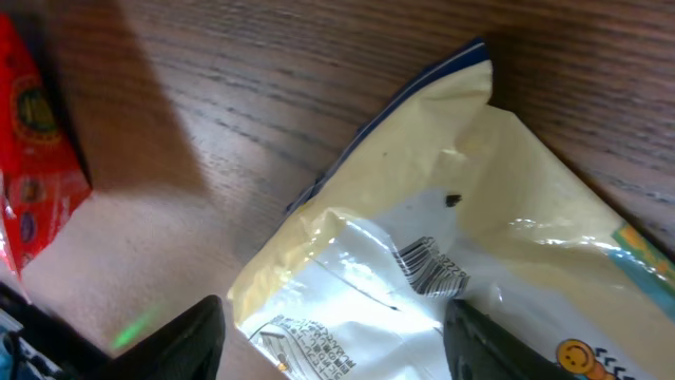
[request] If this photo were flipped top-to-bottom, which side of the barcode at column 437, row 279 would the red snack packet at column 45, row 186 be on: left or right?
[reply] left
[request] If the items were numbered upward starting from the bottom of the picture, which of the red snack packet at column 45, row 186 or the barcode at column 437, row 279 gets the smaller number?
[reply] the barcode
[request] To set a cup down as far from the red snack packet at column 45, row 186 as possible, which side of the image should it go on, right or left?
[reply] right
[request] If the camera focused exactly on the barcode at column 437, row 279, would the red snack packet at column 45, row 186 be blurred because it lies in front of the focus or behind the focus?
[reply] behind the focus
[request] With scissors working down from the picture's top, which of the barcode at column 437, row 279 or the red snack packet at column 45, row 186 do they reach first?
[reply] the red snack packet
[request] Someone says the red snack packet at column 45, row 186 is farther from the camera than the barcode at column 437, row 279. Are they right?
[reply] yes
